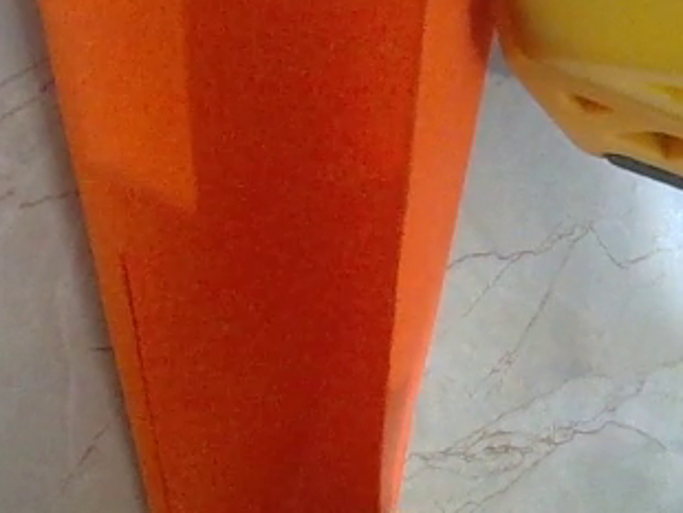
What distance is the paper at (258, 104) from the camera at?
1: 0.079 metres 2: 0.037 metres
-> 1
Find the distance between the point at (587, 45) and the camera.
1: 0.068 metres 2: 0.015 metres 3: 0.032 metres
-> 1
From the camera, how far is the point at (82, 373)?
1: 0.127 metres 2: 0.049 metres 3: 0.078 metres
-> 3
